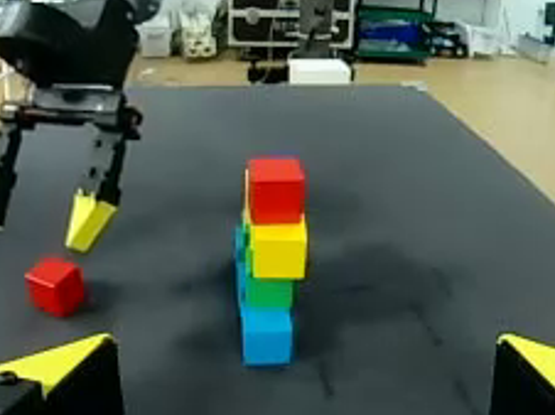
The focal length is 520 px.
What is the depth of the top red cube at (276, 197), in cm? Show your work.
Physical size ≈ 3.8 cm
Opposite edges: (276, 158), (276, 222)
Apparent size = 222 - 158 = 64 px
Depth = focal length × physical size / apparent size = 520 × 3.8 / 64 = 30.9 cm
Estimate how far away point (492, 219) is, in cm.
50.3
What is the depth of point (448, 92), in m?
3.52
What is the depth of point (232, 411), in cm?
27.6
